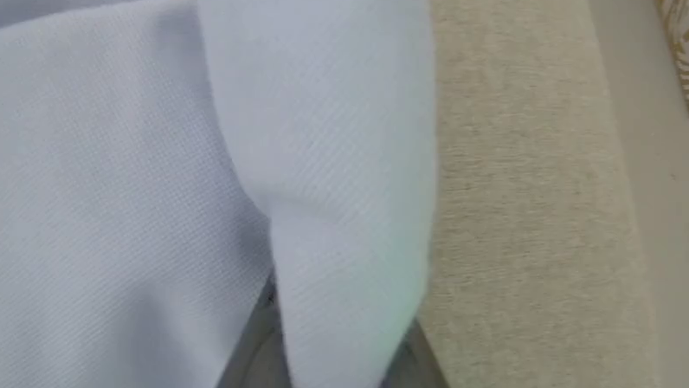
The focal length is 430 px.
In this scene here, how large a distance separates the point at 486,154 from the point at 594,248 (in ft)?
0.195

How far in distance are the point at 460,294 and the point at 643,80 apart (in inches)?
28.39

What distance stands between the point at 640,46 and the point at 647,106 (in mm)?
109

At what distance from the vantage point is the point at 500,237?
170 millimetres

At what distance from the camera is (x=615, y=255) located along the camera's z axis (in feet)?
0.590

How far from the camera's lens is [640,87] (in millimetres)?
686

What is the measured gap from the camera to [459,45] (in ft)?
0.613

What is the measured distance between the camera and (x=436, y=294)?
0.161 m

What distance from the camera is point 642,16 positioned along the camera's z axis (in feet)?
2.359

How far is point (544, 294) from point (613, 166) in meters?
0.068

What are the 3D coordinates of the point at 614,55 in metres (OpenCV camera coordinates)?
(0.443, -0.226, 0.696)

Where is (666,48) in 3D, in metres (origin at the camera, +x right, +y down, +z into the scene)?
(0.545, -0.245, 0.713)

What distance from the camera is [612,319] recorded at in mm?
175

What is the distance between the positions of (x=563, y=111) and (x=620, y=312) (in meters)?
0.088

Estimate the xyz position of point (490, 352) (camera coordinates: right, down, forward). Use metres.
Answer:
(0.055, 0.060, 0.163)

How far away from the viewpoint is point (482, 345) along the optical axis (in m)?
0.162

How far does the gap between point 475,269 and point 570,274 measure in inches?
1.65

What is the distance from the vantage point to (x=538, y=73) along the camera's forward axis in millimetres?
192
